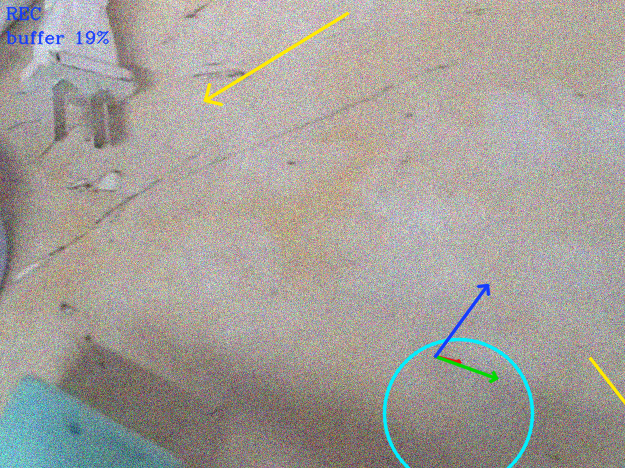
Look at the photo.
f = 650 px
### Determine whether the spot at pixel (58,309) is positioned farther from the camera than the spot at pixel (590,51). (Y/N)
N

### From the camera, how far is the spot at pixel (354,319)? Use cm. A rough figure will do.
about 17 cm

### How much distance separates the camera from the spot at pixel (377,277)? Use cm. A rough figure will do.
about 17 cm

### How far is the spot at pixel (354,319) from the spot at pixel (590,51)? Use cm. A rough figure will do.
about 9 cm

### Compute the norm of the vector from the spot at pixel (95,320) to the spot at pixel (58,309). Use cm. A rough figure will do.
about 1 cm

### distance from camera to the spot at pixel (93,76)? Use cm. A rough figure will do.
about 18 cm

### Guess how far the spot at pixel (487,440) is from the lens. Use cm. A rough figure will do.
about 16 cm

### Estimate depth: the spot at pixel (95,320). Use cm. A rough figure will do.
about 16 cm

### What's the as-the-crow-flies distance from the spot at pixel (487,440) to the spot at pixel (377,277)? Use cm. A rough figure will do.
about 4 cm

